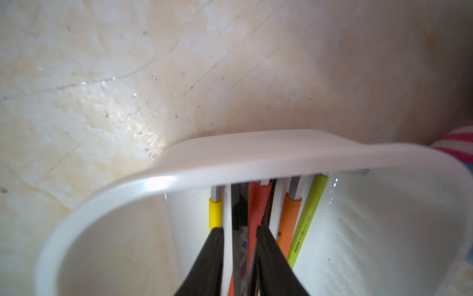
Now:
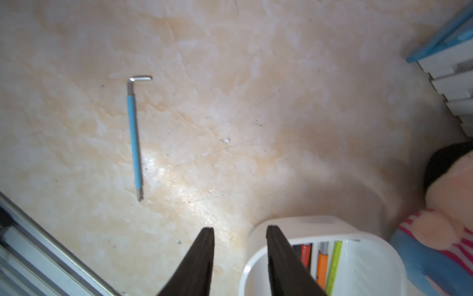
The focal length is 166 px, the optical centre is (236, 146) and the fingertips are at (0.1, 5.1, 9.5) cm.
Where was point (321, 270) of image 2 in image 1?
[288, 221]
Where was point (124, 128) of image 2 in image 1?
out of view
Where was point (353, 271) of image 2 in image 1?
[338, 220]
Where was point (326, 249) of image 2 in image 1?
[298, 190]
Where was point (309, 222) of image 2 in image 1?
[273, 137]
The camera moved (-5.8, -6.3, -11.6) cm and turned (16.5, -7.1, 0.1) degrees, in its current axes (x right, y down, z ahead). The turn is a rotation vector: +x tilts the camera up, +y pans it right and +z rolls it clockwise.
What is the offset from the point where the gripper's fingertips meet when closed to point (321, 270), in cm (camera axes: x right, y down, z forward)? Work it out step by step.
In image 1: (288, 221)
Lens distortion: small, but non-square pixels can throw off triangulation
Depth ≈ 21.6 cm
Right of the camera ≈ 11.2 cm
Down from the camera ≈ 15.0 cm
From the fingertips = (right, down, depth) − fingertips = (11.2, 15.0, 21.6) − (0.1, 5.1, 9.5) = (11.1, 9.9, 12.1) cm
Is that point where the fingertips would close? no
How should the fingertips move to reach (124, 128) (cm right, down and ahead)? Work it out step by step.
In image 1: out of view, so can't triangulate
Depth ≈ 21.5 cm
Right of the camera ≈ -14.4 cm
Down from the camera ≈ -2.2 cm
From the fingertips = (right, down, depth) − fingertips = (-14.4, -2.2, 21.5) − (0.1, 5.1, 9.5) = (-14.5, -7.3, 12.0) cm
Is that point where the fingertips would close? no
